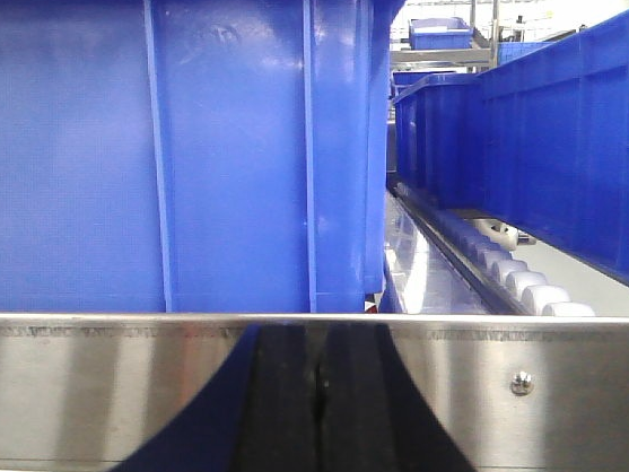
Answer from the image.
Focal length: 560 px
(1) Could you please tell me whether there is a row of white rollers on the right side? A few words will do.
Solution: Yes, there is.
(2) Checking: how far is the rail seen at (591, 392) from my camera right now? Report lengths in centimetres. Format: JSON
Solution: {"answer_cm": 24.1}
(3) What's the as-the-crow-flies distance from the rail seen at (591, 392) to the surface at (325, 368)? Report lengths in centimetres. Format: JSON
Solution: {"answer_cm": 19.1}
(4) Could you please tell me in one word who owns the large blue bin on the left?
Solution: Unknown
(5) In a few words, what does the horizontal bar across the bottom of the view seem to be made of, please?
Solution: Shiny metal, perhaps stainless steel
